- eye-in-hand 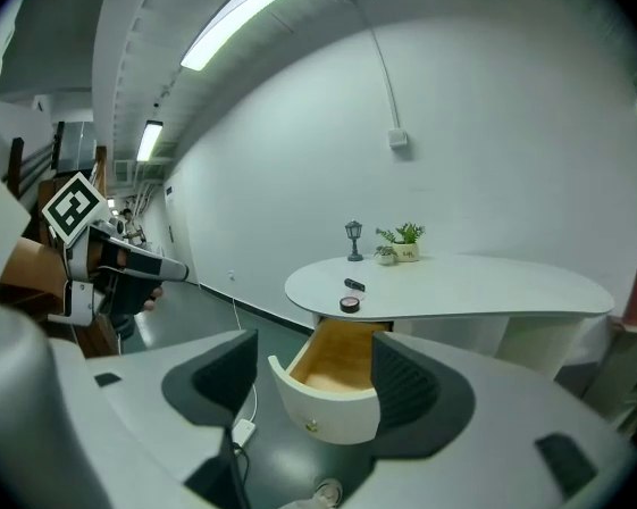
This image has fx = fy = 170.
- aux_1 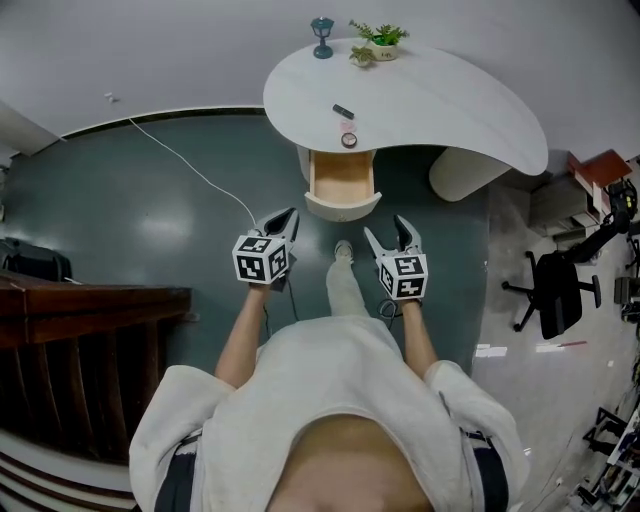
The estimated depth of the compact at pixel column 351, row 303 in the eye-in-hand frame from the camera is 16.0 inches.
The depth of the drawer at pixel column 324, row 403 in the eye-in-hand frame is 9.8 inches.
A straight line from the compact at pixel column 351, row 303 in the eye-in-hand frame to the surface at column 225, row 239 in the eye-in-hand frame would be 70.7 inches long.
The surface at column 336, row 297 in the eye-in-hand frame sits 19.0 inches from the camera.
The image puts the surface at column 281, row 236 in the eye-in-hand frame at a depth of 51.9 inches.
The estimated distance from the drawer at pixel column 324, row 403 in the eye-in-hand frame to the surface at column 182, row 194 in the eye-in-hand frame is 130.0 inches.
